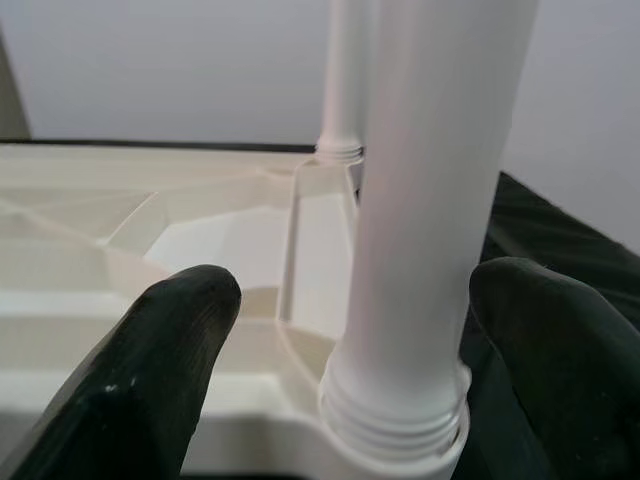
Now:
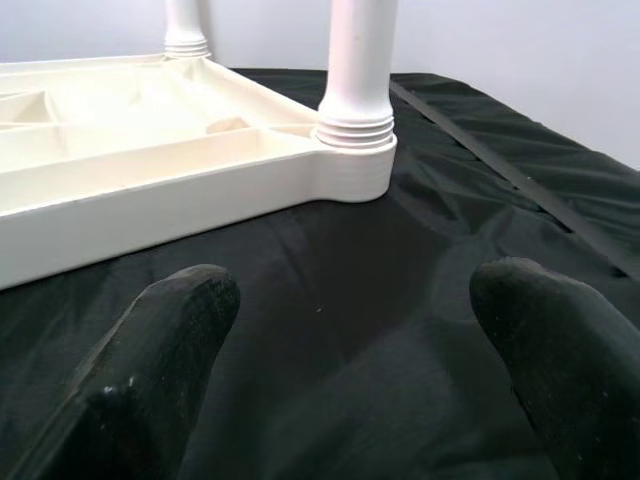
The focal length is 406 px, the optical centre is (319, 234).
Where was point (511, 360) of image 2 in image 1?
on the gripper
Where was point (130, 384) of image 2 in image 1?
on the gripper
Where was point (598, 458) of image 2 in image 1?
on the gripper
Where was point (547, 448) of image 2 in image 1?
on the gripper
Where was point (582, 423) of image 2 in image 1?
on the gripper
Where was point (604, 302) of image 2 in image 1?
on the gripper
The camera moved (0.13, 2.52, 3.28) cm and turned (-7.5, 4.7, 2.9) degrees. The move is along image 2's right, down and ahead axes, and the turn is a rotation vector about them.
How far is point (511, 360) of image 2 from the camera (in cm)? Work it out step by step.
In image 1: it moves with the camera, so can't triangulate
Depth ≈ 8.2 cm
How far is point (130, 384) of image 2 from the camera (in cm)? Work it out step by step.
In image 1: it moves with the camera, so can't triangulate
Depth ≈ 5.8 cm
